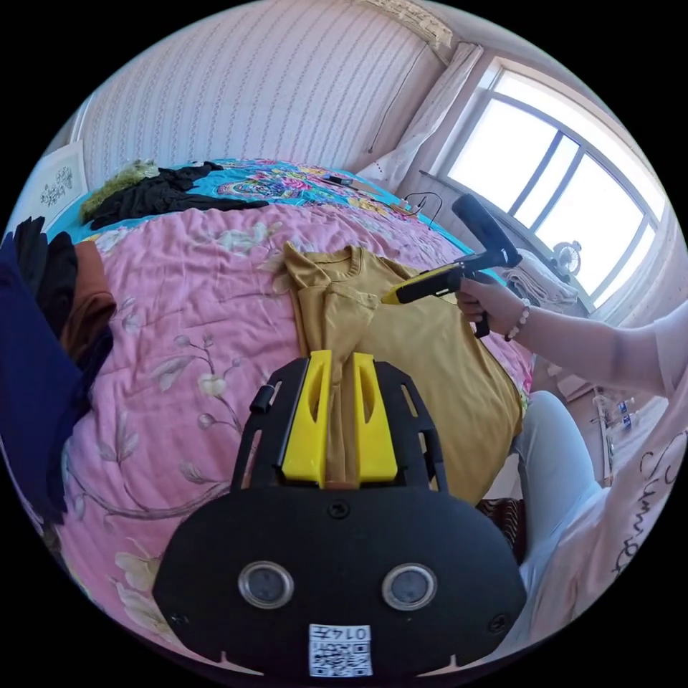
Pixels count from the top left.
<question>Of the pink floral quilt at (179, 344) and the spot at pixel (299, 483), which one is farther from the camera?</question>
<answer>the pink floral quilt at (179, 344)</answer>
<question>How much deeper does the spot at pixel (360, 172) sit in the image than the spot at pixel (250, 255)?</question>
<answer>about 46.4 inches</answer>
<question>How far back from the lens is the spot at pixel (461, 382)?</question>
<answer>about 13.8 inches</answer>
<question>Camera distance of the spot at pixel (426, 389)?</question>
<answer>about 12.1 inches</answer>
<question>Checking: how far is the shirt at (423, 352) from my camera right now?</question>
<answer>about 14.0 inches</answer>
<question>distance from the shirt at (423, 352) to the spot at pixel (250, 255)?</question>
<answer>about 15.3 inches</answer>
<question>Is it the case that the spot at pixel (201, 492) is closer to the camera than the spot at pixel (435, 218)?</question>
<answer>yep</answer>
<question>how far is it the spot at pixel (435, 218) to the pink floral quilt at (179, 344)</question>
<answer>about 94.1 inches</answer>
